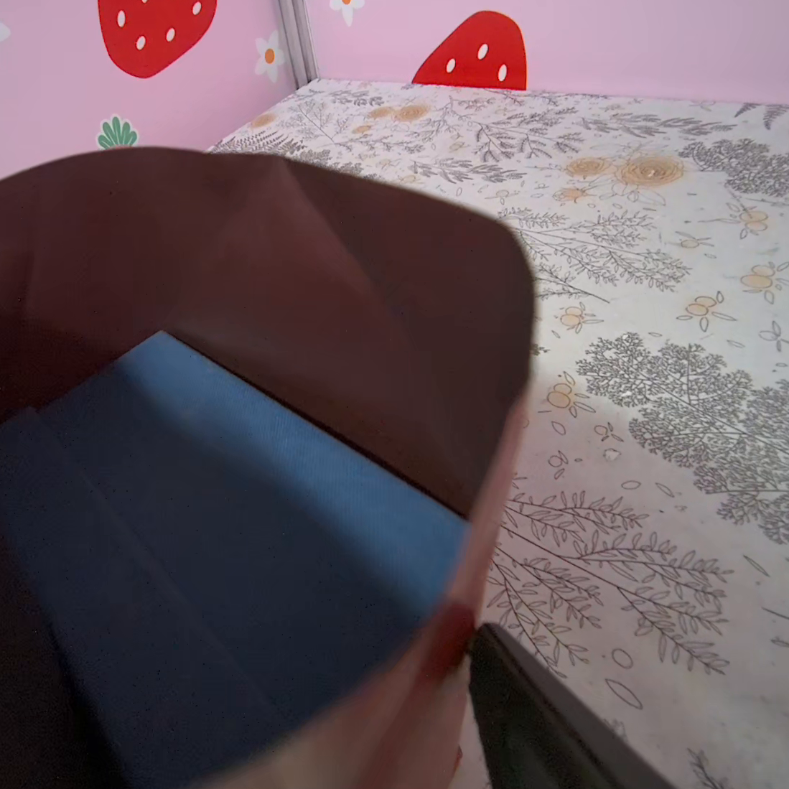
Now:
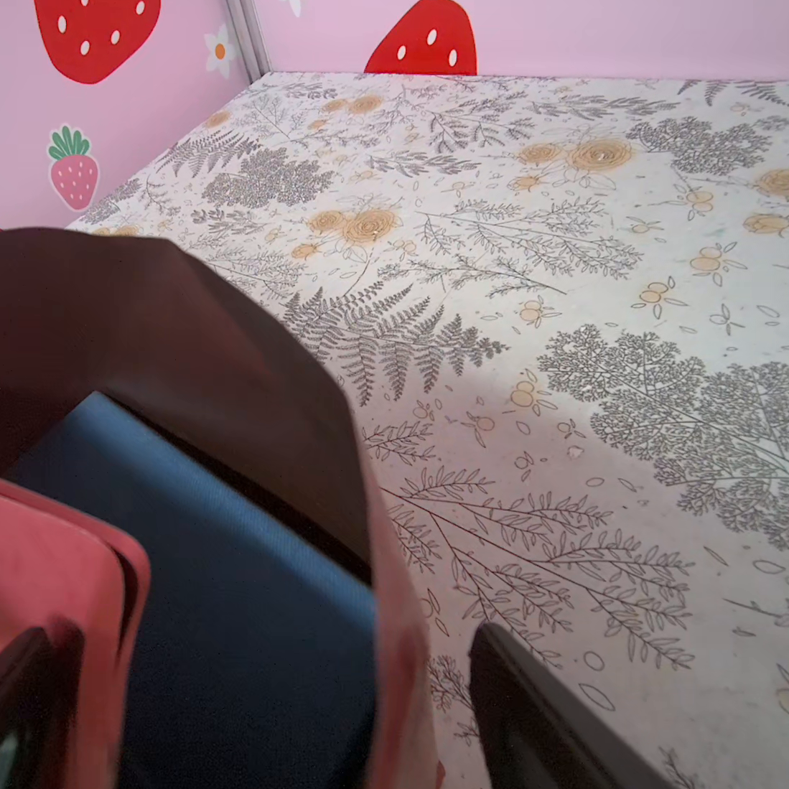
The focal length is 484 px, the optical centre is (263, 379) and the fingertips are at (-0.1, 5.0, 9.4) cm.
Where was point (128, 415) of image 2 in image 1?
[195, 353]
